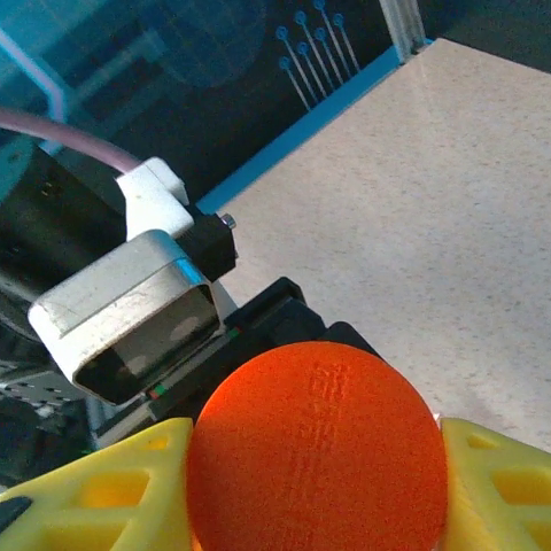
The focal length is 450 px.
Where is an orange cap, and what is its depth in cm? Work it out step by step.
Position in the image: (317, 452)
Edge pixels: (189, 446), (443, 446)
Span in pixels = 443 − 189 = 254 px
Real span ≈ 4.4 cm
Depth = focal length × real span ÷ span in pixels = 450 × 4.4 ÷ 254 = 7.8 cm
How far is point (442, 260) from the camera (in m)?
0.496
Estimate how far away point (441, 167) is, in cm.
57.0
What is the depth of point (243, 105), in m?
0.719
